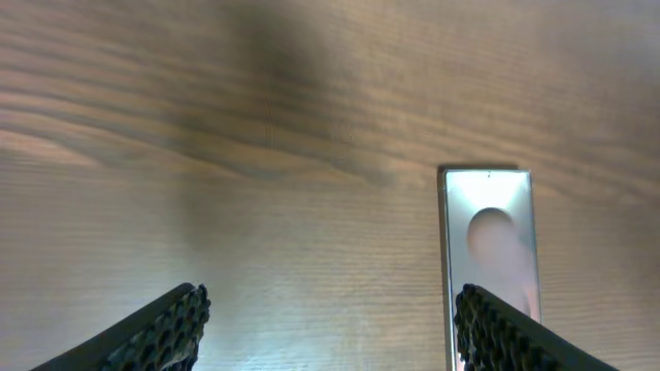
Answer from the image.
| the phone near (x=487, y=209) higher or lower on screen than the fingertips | higher |
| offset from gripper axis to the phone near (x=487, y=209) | 11.4 cm right, 5.1 cm down |
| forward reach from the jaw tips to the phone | 14.2 cm |
